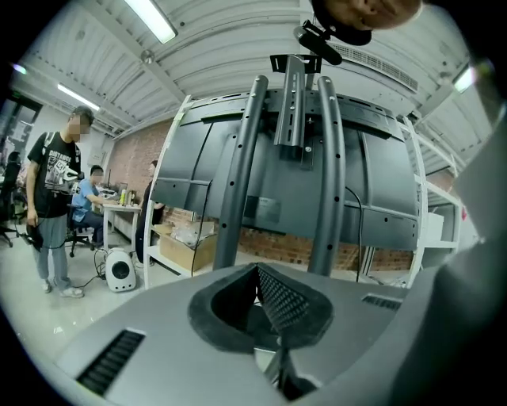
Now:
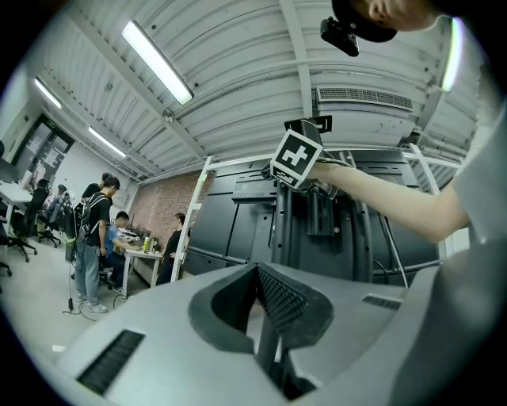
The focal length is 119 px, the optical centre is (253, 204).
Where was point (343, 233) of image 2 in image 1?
[314, 153]
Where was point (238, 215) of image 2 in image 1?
[207, 139]
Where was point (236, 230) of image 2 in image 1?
[204, 153]
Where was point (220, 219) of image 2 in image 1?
[189, 145]
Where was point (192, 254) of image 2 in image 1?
[158, 183]
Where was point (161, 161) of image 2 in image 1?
[137, 110]
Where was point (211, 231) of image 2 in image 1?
[180, 158]
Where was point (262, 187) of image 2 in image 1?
[233, 105]
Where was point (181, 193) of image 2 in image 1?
[157, 142]
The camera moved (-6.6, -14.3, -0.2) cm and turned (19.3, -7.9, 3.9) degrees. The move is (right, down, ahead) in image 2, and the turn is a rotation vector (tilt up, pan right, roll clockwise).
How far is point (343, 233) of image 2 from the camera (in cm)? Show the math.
Same point in image 1: (314, 153)
Lens distortion: too large to triangulate
Depth ≈ 31.3 cm
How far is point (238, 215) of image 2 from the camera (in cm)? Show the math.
Same point in image 1: (207, 139)
Lens distortion: too large to triangulate
Depth ≈ 53.8 cm
